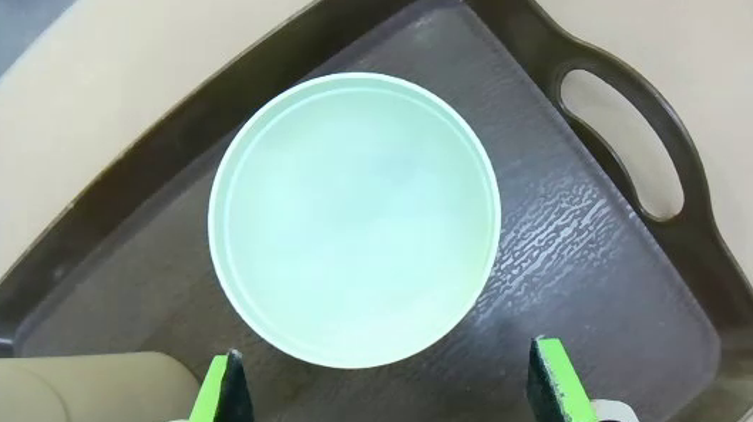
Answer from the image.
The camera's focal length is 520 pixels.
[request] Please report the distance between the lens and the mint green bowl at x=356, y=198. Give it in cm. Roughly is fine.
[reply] 20 cm.
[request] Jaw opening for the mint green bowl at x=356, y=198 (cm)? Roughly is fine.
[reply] 11 cm.
